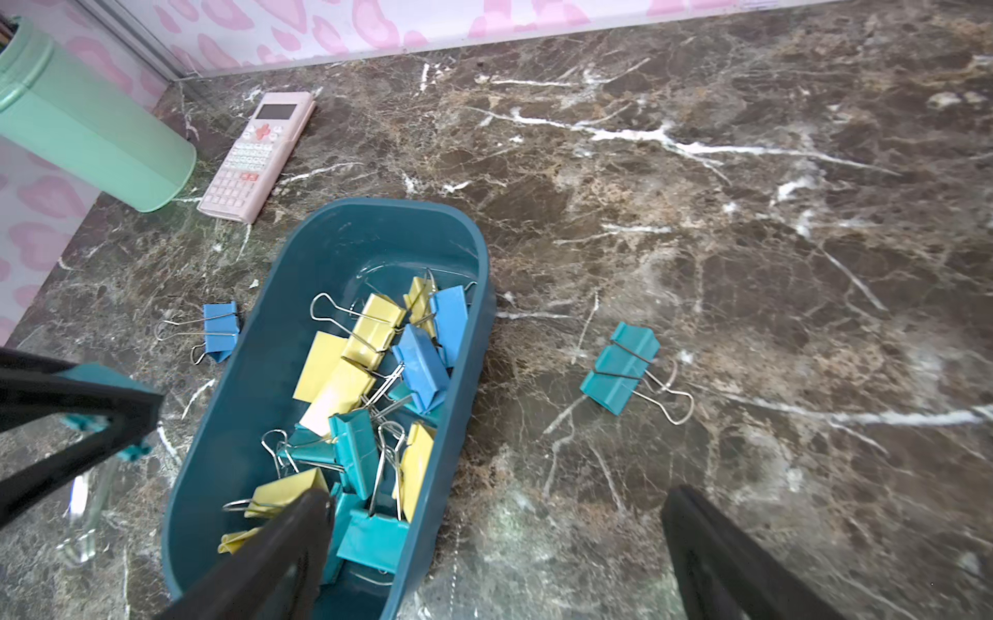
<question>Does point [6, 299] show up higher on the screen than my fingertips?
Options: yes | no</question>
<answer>yes</answer>
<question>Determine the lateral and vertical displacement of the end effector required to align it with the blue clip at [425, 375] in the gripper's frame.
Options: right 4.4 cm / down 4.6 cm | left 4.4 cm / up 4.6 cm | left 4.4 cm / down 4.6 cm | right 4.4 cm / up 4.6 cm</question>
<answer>left 4.4 cm / down 4.6 cm</answer>
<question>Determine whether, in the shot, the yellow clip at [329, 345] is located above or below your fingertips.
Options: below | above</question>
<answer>above</answer>
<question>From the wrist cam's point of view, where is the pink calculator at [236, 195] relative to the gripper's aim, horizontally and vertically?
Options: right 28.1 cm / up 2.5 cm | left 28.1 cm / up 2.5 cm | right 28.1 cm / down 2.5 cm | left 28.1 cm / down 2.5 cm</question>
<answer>left 28.1 cm / up 2.5 cm</answer>
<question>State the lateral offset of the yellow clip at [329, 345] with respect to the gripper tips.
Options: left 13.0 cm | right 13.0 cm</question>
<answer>left 13.0 cm</answer>
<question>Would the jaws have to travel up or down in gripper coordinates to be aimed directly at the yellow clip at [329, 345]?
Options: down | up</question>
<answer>down</answer>
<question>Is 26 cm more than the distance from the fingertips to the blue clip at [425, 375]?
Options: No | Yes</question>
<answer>Yes</answer>
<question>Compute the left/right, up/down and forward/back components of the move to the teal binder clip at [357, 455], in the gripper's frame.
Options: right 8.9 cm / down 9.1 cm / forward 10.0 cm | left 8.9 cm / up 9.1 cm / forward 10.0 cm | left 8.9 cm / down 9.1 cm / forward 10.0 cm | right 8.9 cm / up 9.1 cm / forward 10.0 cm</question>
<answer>left 8.9 cm / down 9.1 cm / forward 10.0 cm</answer>
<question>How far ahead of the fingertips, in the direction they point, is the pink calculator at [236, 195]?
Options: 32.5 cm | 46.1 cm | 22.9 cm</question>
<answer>32.5 cm</answer>
